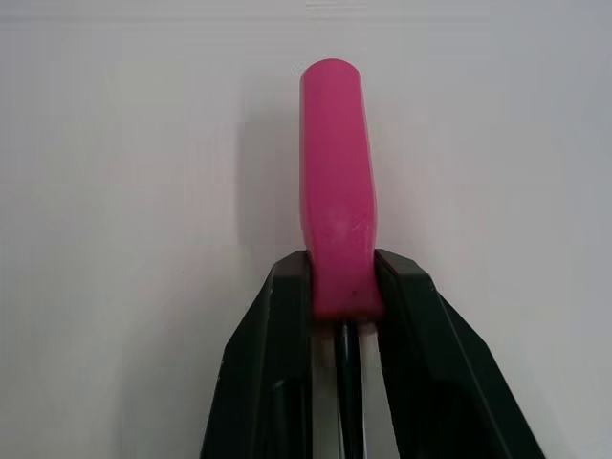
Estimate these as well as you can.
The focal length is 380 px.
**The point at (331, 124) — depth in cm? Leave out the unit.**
10.1

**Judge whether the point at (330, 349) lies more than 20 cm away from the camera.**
No.

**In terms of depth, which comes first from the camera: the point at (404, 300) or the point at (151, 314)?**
point at (404, 300)

